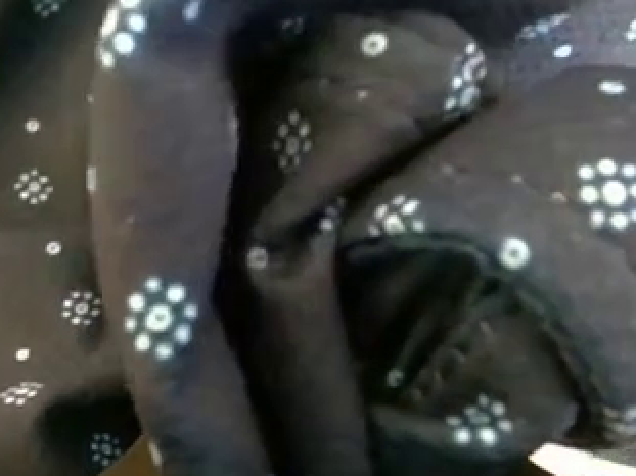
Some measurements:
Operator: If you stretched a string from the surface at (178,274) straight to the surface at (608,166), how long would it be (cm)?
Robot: Going straight from the surface at (178,274) to the surface at (608,166) covers 4.6cm.
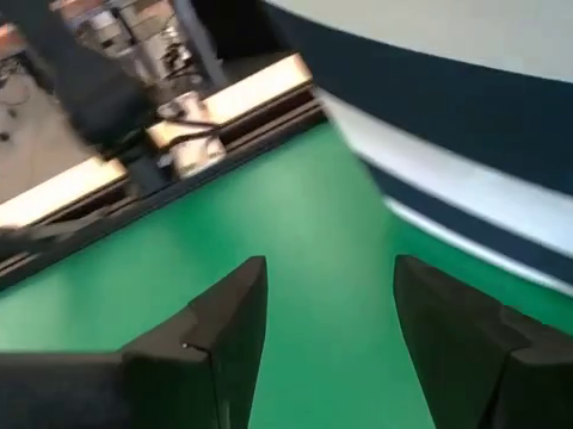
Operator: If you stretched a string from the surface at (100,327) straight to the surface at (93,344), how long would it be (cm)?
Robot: Going straight from the surface at (100,327) to the surface at (93,344) covers 2.0cm.
